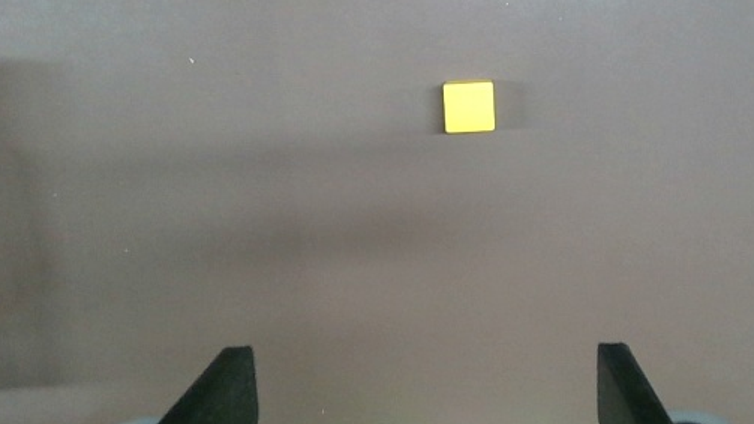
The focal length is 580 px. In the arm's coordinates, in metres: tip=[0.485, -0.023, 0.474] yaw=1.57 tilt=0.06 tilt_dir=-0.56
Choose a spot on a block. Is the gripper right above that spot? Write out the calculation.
Block: at (469, 105)
Where the gripper would land: (465, 129)
Gap right in the image ≈ 0.005 m
Gap up in the image ≈ 0.024 m
Image right, in the arm's axes = (cos(yaw), sin(yaw)) = (cos(1.57), sin(1.57)) = (0.001, 1.000)
Image up, in the arm's axes = (-sin(yaw), cos(yaw)) = (-1.000, 0.001)
Move = gap right × image right + gap up × image up = 0.005 × (0.001, 1.000) + 0.024 × (-1.000, 0.001) = (-0.024, 0.005) m
Target = tip + move = (0.485, -0.023) + (-0.024, 0.005) = (0.461, -0.018) m
Length of the move = √((-0.024)² + 0.005²) = 0.025 m
Lined up (within 0.02 m)? 0.025 ≥ 0.02, so no
